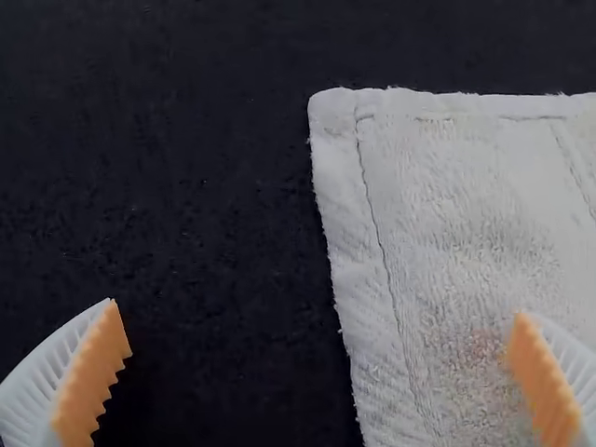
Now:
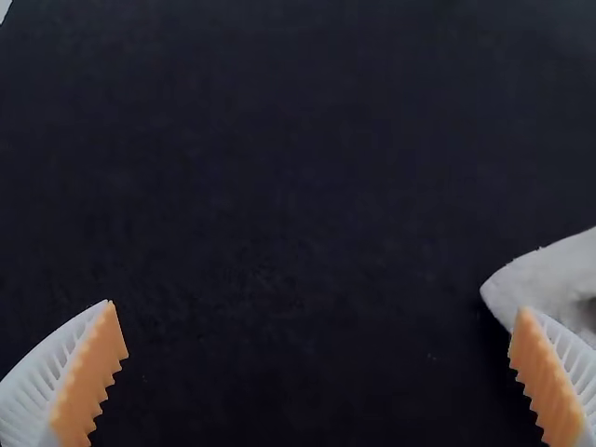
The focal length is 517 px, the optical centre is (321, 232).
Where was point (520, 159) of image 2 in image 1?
out of view
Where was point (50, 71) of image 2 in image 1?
out of view
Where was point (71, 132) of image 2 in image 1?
out of view
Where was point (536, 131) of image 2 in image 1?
out of view
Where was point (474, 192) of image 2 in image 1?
out of view
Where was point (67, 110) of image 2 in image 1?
out of view
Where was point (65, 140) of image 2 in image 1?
out of view
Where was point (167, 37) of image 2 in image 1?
[81, 20]
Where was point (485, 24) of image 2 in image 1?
out of view
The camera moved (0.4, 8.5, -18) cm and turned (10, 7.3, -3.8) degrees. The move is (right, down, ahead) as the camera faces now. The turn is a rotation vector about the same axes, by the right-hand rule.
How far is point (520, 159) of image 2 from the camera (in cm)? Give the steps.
Match in image 1: out of view, so can't triangulate
Depth by eye ≈ 34.0 cm
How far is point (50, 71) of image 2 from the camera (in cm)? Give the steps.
Match in image 1: out of view, so can't triangulate
Depth by eye ≈ 30.0 cm
